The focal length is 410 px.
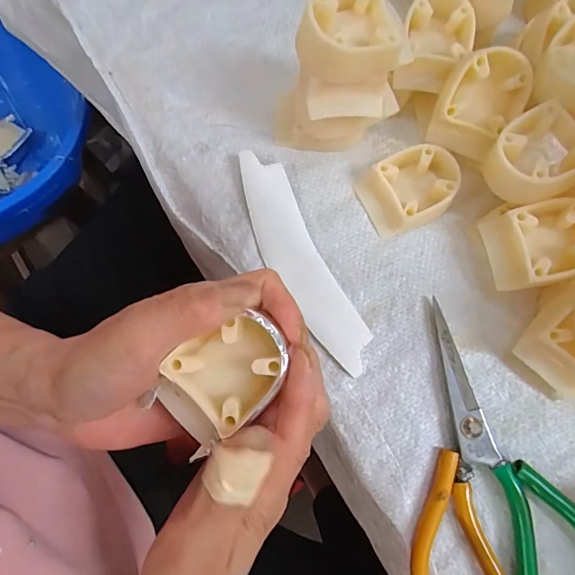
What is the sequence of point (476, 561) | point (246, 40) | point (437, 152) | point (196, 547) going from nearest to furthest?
1. point (196, 547)
2. point (476, 561)
3. point (437, 152)
4. point (246, 40)

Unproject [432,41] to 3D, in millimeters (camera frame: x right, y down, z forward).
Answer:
(100, -169, 284)

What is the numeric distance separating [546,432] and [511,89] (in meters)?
0.21

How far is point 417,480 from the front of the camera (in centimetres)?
23.6

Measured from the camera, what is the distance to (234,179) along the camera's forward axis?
27.9 cm

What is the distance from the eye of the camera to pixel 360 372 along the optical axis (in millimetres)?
250

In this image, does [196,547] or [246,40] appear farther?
[246,40]

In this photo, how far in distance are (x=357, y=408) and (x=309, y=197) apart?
140mm

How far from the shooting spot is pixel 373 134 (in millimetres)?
294

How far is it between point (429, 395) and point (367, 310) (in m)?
0.06

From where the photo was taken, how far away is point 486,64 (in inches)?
9.80

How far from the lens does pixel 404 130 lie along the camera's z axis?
29.6cm

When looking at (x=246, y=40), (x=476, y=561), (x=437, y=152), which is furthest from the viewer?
(x=246, y=40)

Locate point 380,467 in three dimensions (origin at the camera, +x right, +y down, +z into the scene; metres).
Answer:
(0.054, 0.105, 0.239)

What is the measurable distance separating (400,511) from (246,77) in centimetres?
30.8

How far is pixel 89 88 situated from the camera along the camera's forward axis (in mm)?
347

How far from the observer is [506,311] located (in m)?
0.27

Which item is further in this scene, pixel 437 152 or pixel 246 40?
pixel 246 40

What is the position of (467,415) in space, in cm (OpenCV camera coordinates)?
(10.3, 7.3, 23.6)

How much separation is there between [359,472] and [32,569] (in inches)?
6.69

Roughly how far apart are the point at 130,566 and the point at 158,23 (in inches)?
14.53

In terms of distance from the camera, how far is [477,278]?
10.64 inches

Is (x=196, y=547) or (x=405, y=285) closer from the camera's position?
(x=196, y=547)
